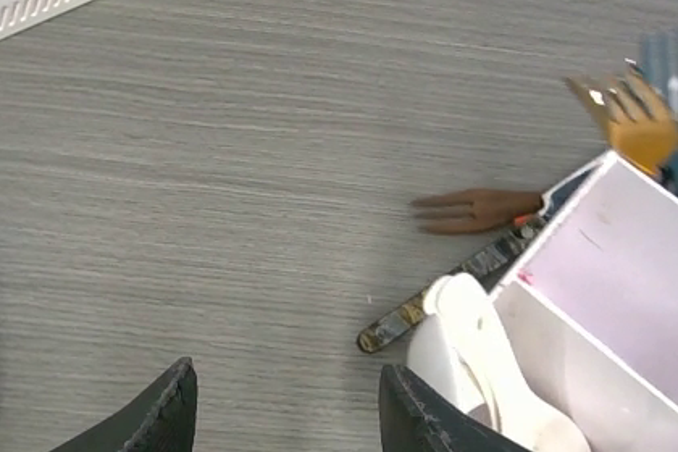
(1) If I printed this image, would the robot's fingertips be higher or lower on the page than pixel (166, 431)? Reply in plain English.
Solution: In the image, the robot's fingertips appear higher than pixel (166, 431).
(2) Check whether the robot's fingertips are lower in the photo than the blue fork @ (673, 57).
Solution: yes
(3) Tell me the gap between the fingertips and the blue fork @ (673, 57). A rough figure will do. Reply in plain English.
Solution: roughly 18 centimeters
